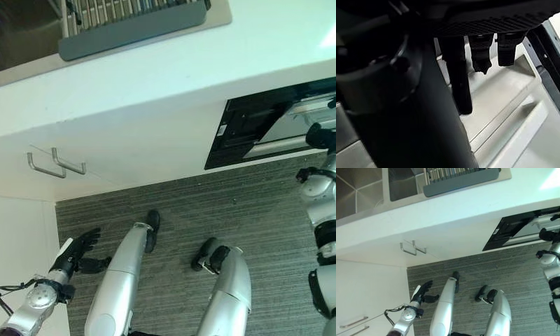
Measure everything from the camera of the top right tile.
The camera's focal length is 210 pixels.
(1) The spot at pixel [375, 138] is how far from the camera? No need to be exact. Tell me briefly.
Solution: Roughly 73 millimetres from the viewpoint.
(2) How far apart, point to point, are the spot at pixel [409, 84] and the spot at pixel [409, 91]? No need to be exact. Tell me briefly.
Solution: Around 2 millimetres, point to point.
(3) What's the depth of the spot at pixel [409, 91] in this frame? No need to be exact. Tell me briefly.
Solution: Depth: 66 millimetres.
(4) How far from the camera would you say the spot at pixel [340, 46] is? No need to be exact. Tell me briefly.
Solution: The depth is 66 millimetres.
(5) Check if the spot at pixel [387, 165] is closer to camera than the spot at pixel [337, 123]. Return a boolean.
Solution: True
